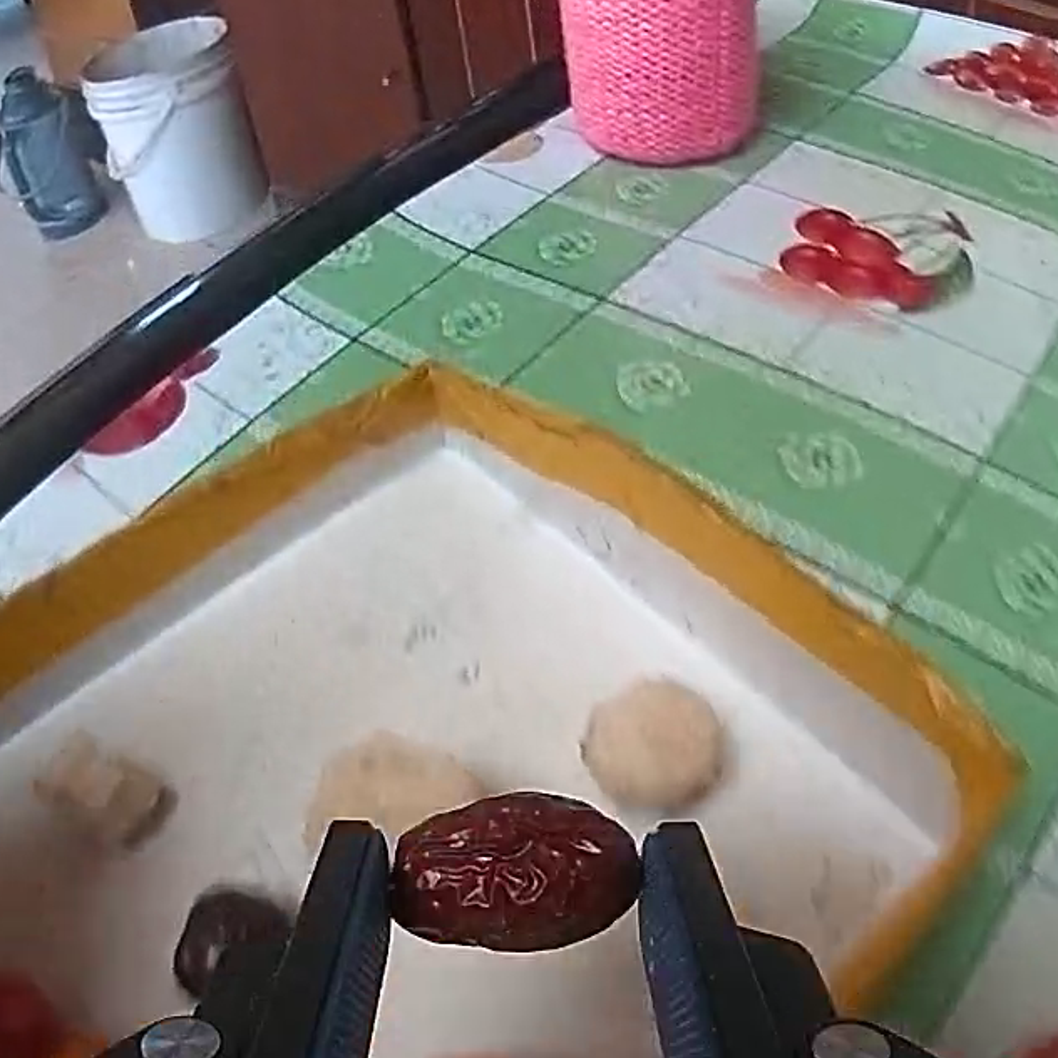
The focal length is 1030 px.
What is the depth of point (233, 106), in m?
1.664
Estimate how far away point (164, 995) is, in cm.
20.0
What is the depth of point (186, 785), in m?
0.232
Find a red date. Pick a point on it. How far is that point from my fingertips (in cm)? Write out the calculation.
Where the fingertips would meet: at (509, 868), depth ~ 12.9 cm
Red date: at (523, 869), depth ~ 11.5 cm
Forward = object depth - fingertip depth = 11.5 - 12.9 = -1.4 cm
Right of the fingertips ~ 0.1 cm
Down from the fingertips ~ -0.4 cm
Straight-line distance = sqrt(forward**2 + right**2 + down**2) = sqrt((-1.4)**2 + 0.1**2 + (-0.4)**2) = 1.5 cm
